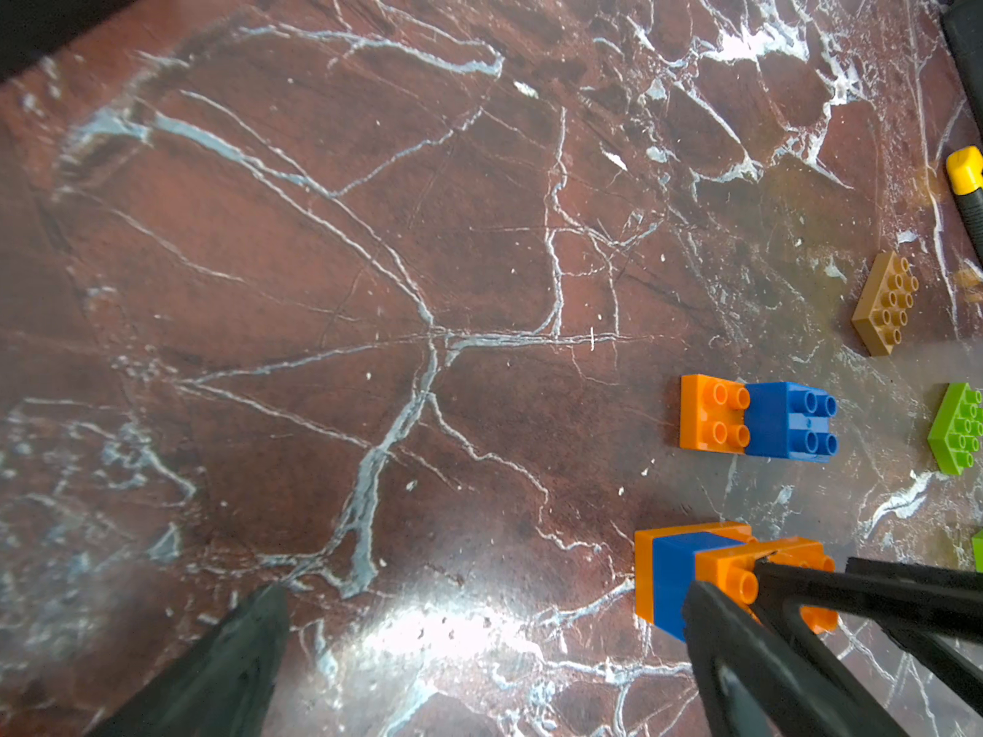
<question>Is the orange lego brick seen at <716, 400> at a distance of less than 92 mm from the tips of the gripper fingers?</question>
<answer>no</answer>
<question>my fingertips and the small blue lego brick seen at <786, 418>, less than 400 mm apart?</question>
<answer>yes</answer>
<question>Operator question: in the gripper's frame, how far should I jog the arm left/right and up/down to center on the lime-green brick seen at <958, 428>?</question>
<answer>To center the lime-green brick seen at <958, 428> on the tool axis, the gripper moves 347 mm to the right and 84 mm down.</answer>
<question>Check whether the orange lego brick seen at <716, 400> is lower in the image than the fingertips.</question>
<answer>No.</answer>
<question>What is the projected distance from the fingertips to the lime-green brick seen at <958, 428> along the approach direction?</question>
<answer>The along-axis distance from the fingertips to the lime-green brick seen at <958, 428> works out to 186 mm.</answer>
